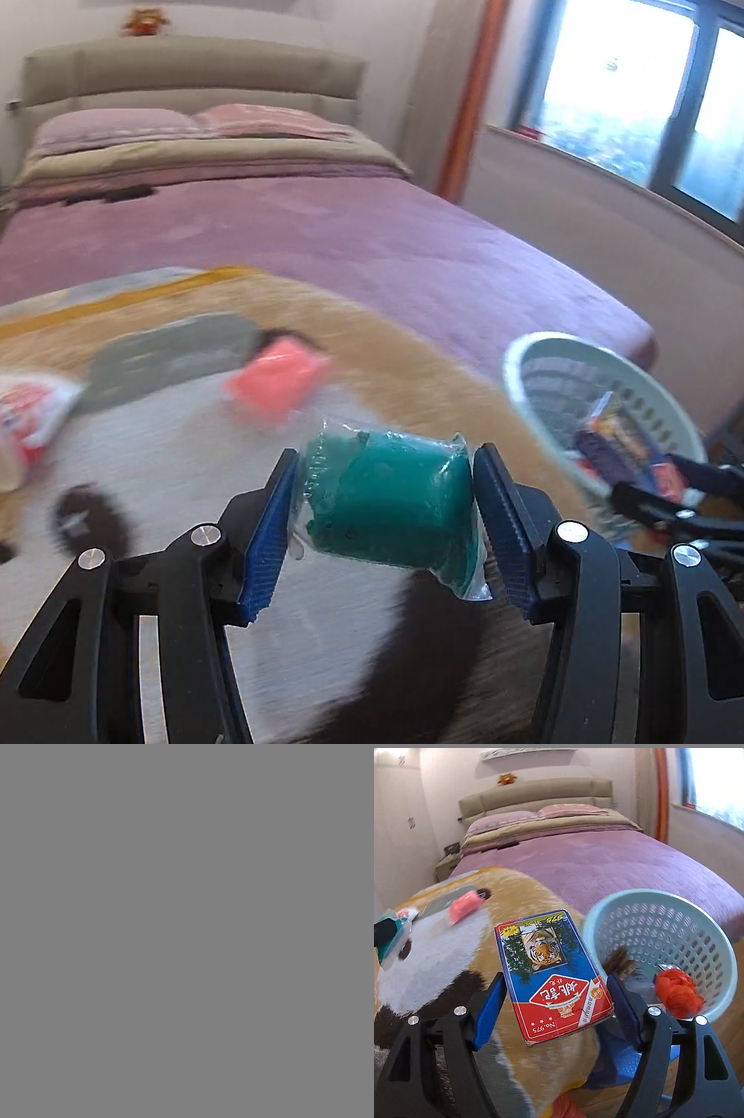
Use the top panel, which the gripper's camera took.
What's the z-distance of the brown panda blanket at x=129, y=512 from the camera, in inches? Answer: Around 6.4 inches
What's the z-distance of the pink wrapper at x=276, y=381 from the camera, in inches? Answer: Around 9.2 inches
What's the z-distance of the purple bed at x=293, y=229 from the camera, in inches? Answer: Around 39.6 inches
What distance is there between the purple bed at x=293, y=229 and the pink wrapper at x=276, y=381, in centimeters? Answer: Around 87.0 centimeters
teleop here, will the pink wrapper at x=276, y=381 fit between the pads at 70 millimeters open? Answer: Yes
